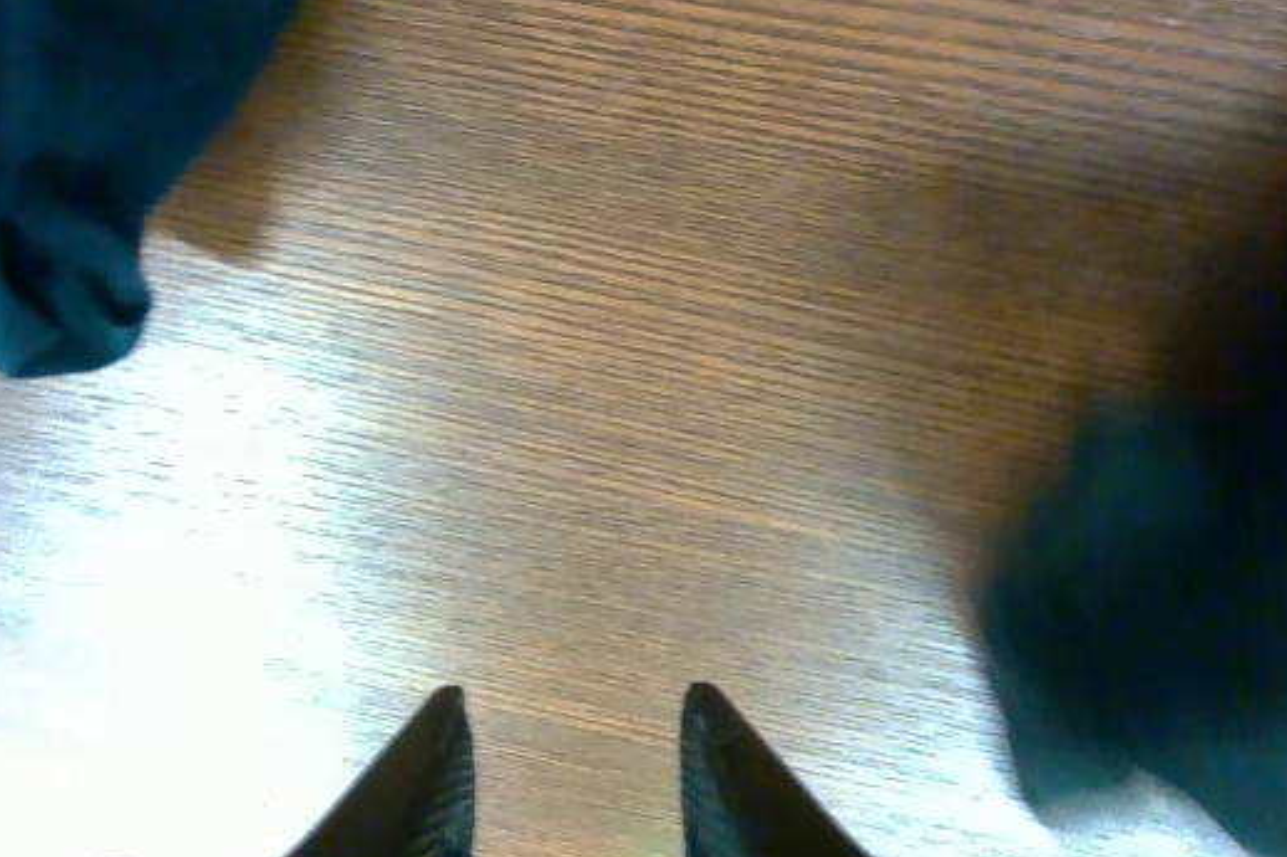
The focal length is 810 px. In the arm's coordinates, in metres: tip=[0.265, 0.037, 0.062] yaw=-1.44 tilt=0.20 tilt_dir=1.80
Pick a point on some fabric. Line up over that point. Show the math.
Fabric: pixel (1181, 612)
Where the gripper would land: (655, 447)
Offset right in the image ≈ 0.100 m
Offset up in the image ≈ -0.021 m
Image right, in the arm's axes = (cos(yaw), sin(yaw)) = (cos(-1.44), sin(-1.44)) = (0.130, -0.991)
Image up, in the arm's axes = (-sin(yaw), cos(yaw)) = (0.991, 0.130)
Move = offset right * image right + offset up * image up = 0.100 * (0.130, -0.991) + (-0.021) * (0.991, 0.130) = (-0.008, -0.102) m
New position = tip + move = (0.265, 0.037) + (-0.008, -0.102) = (0.257, -0.065) m
Distance to move = sqrt((-0.008)^2 + (-0.102)^2) = 0.102 m
Already lined up (within 0.02 m)? 0.102 >= 0.02, so no
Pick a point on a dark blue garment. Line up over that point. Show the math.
Dark blue garment: pixel (3, 115)
Where the gripper would land: (655, 447)
Offset right in the image ≈ -0.083 m
Offset up in the image ≈ 0.062 m
Image right, in the arm's axes = (cos(yaw), sin(yaw)) = (cos(-1.44), sin(-1.44)) = (0.130, -0.991)
Image up, in the arm's axes = (-sin(yaw), cos(yaw)) = (0.991, 0.130)
Move = offset right * image right + offset up * image up = -0.083 * (0.130, -0.991) + 0.062 * (0.991, 0.130) = (0.051, 0.090) m
New position = tip + move = (0.265, 0.037) + (0.051, 0.090) = (0.316, 0.127) m
Distance to move = sqrt(0.051^2 + 0.090^2) = 0.103 m
Already lined up (within 0.02 m)? 0.103 >= 0.02, so no
